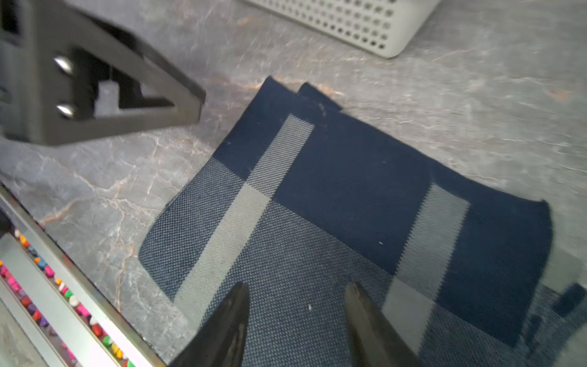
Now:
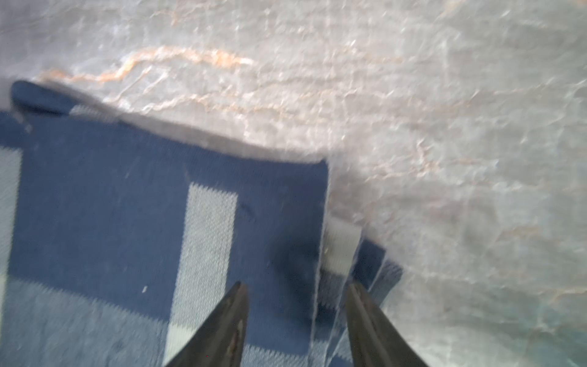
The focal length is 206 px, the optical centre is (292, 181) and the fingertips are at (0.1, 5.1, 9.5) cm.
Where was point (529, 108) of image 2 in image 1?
[527, 152]
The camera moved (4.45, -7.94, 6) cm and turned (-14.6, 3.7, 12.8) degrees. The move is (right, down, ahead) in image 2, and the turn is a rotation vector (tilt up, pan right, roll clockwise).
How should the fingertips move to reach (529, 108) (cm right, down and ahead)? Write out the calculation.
Match in image 1: (527, 152)
Lens distortion: small
With the camera's turn undone = (527, 152) rotated by (14.6, -3.7, -12.8) degrees = (502, 46)
Parallax in y = 46 - 108 = -62 px
Pixels from centre = 46 - 181 = -135 px
Depth = (focal length * move down - pixels from centre * move ahead) / parallax = (206 * (-7.94) - (-135) * 6) / (-62) = (-1635.64 - (-810)) / (-62) = -825.64 / (-62) = 13.3 cm
Right of the camera: about 15.4 cm
Down from the camera: about -4.4 cm
Offset = (right, down, depth) - fingertips = (15.4, -4.4, 13.3) - (0.1, 5.1, 9.5) = (15.3, -9.5, 3.8) cm
Between the fingers? no
